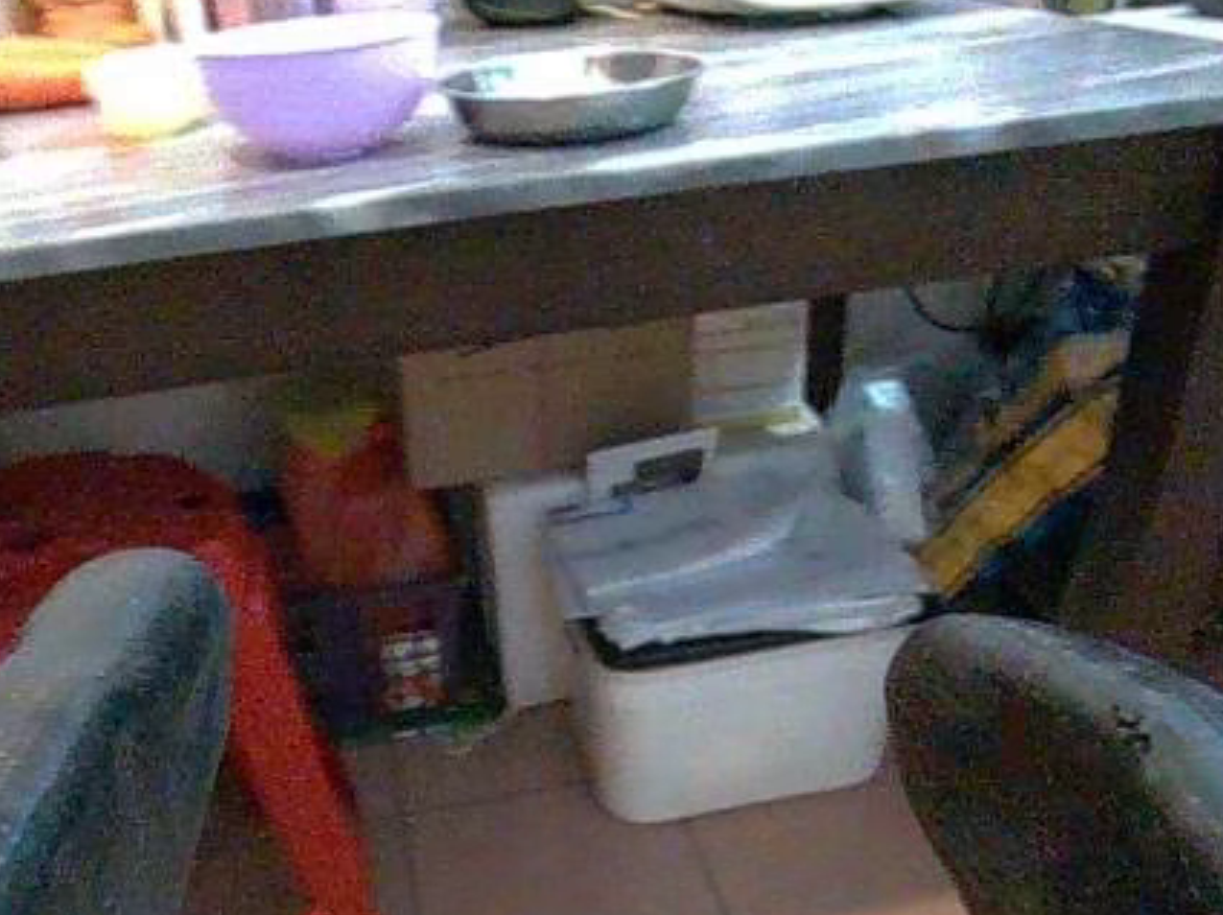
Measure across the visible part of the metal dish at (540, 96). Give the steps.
Real size: about 13.1 cm
Opposite edges: (447, 96), (689, 96)
Size in pixels = 689 - 447 = 242 px
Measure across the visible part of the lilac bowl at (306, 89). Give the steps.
Real size: about 11.9 cm
Opposite edges: (212, 98), (430, 79)
Size in pixels = sqrt((430 - 212)^2 + (98 - 79)^2) = 219 px
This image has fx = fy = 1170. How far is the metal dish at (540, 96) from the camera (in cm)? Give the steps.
Distance = focal length * real size / size in pixels = 1170 * 13.1 / 242 = 63.3 cm
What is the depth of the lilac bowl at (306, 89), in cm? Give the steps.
Distance = focal length * real size / size in pixels = 1170 * 11.9 / 219 = 63.6 cm
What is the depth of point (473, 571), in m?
1.285
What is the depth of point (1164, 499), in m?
0.794
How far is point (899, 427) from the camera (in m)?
1.162
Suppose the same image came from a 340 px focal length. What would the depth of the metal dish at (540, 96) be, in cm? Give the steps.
Distance = focal length * real size / size in pixels = 340 * 13.1 / 242 = 18.4 cm
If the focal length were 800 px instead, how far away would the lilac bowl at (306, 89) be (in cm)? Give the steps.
Distance = focal length * real size / size in pixels = 800 * 11.9 / 219 = 43.5 cm
